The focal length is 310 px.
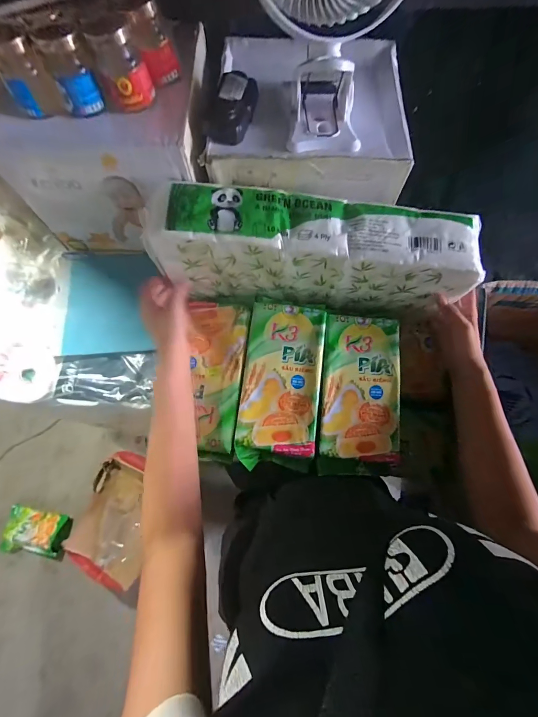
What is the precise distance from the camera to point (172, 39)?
0.361m

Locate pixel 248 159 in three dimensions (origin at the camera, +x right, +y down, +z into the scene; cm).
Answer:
(-2.5, -23.8, 37.3)

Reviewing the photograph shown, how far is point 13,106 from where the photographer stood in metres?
0.360

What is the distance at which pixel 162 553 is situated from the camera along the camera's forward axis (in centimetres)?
30.8

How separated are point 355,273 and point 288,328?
4.70 inches

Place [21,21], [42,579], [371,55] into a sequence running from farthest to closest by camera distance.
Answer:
[42,579] → [371,55] → [21,21]

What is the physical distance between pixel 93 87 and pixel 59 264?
0.875 feet

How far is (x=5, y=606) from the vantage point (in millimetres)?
1178

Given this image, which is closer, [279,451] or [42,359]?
[279,451]

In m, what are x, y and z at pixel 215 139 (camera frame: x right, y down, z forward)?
(-0.063, -0.259, 0.369)

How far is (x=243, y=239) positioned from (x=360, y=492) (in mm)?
370

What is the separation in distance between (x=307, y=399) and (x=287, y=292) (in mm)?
163

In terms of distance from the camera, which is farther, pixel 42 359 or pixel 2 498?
pixel 2 498

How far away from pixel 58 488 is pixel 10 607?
42.6cm

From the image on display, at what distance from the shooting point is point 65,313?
0.495m

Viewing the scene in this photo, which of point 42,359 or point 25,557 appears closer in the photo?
point 42,359

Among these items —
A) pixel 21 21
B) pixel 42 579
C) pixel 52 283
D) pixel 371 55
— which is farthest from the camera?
pixel 42 579

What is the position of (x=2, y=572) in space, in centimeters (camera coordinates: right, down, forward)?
(-103.4, 83.1, 121.0)

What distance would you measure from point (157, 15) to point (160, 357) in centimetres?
37.8

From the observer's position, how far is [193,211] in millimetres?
366

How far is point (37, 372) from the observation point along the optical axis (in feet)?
1.569

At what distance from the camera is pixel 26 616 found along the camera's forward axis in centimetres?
117.5

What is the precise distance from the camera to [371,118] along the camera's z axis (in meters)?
0.407
